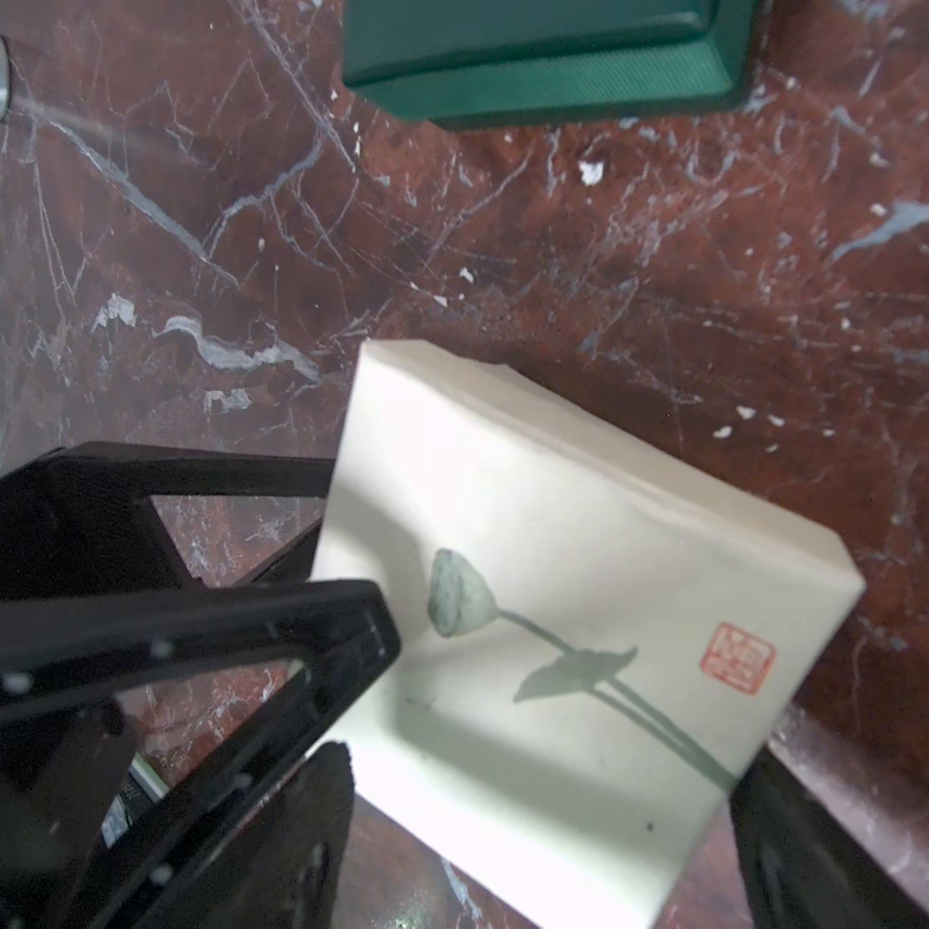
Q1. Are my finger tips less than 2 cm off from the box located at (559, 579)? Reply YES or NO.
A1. NO

